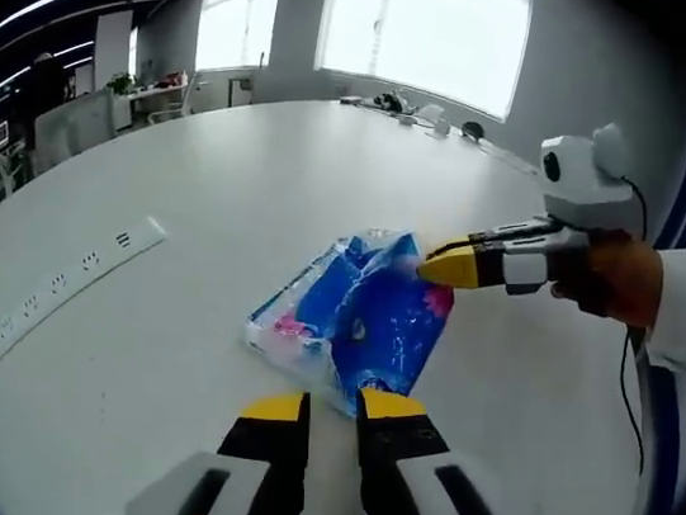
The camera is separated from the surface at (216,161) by 14.2 in.
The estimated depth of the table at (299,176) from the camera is 13.6 in.
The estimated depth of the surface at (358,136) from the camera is 23.2 in.
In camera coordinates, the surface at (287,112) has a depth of 29.4 in.
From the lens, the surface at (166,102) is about 83.5 in away.
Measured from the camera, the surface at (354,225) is 10.8 in away.
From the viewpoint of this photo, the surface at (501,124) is 60.1 in away.
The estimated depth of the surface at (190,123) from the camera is 22.1 in.
